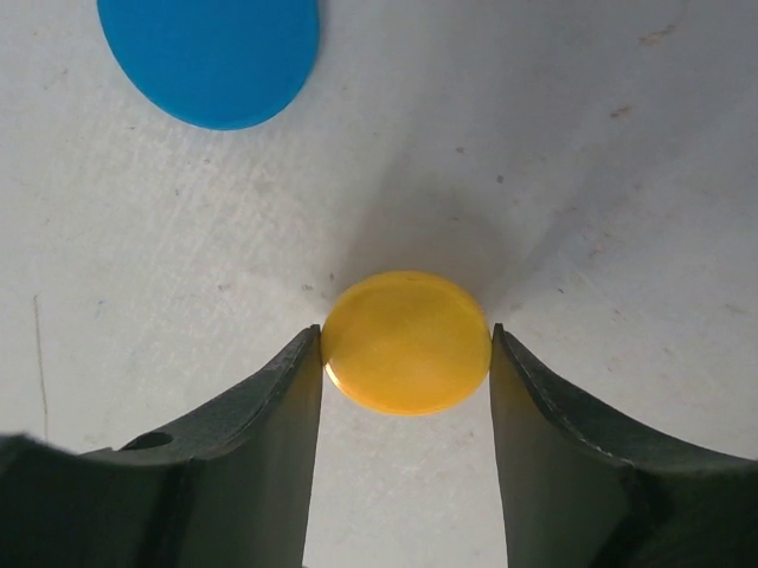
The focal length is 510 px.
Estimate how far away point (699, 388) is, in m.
0.176
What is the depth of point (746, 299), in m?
0.158
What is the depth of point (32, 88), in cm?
12.9
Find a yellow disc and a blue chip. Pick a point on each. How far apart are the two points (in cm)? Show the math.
Yellow disc: at (406, 343), depth: about 14.3 cm
Blue chip: at (214, 56), depth: about 12.2 cm
Offset in the image plane: about 8.5 cm
Depth offset = 14.3 - 12.2 = 2.1 cm
Straight-line distance = sqrt(offset in the image plane^2 + depth offset^2) = sqrt(8.5^2 + 2.1^2) = 8.8 cm
